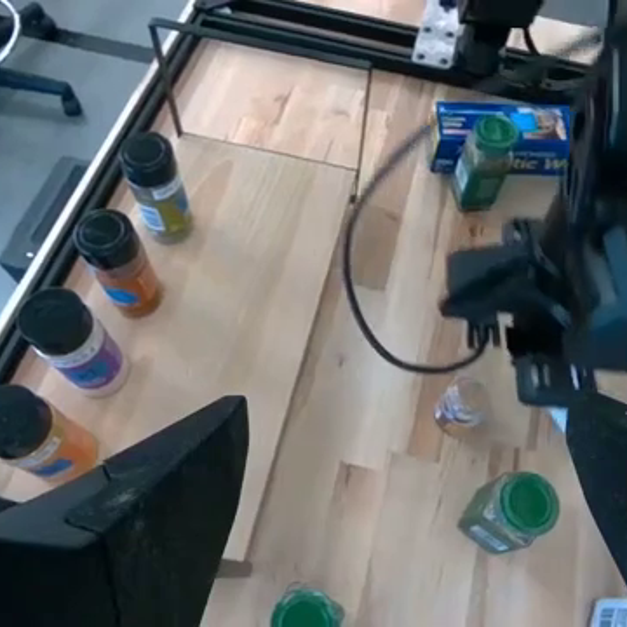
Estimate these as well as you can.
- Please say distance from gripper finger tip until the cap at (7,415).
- 33.6 cm.
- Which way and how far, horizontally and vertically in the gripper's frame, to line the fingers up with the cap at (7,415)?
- Left by 22.7 cm, down by 12.3 cm.
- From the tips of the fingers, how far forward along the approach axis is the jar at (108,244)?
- 31.7 cm.
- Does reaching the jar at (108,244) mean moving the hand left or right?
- Left.
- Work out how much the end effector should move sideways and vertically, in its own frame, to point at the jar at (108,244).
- Left by 19.2 cm, down by 3.7 cm.
